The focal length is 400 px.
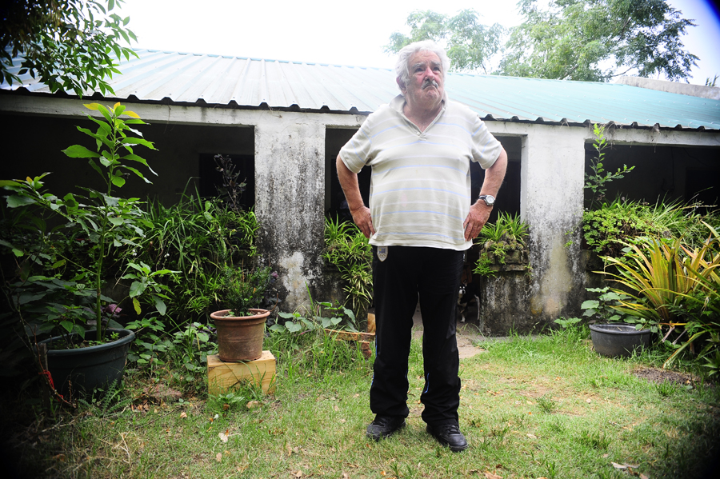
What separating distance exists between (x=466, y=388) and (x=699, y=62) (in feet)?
53.5

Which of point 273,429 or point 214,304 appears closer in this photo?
point 273,429

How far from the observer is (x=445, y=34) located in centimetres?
1928

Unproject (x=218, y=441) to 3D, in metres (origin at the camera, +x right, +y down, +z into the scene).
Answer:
(-0.79, 1.12, 2.23)

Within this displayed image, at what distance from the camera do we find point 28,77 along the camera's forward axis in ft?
14.2

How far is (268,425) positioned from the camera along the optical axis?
2410 millimetres

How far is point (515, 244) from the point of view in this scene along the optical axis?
15.0ft

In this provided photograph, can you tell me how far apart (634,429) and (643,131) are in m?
4.05

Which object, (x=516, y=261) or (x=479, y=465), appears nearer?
(x=479, y=465)

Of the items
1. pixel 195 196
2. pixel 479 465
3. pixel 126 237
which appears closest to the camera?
pixel 479 465

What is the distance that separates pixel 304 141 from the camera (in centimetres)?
422

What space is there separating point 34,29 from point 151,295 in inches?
77.2

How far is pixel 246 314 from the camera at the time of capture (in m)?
3.02

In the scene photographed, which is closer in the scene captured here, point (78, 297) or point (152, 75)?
point (78, 297)

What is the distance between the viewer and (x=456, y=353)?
2186 mm

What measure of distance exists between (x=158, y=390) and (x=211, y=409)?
50cm

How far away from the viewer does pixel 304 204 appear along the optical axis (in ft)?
13.9

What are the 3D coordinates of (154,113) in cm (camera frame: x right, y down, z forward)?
(-201, -124, 393)

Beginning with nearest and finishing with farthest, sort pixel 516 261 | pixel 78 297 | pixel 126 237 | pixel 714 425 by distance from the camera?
1. pixel 714 425
2. pixel 78 297
3. pixel 126 237
4. pixel 516 261

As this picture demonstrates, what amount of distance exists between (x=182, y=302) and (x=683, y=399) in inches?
159

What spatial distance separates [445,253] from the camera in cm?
210

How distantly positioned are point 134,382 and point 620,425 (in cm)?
325

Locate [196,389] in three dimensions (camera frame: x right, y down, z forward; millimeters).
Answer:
(-1189, 1093, 2920)
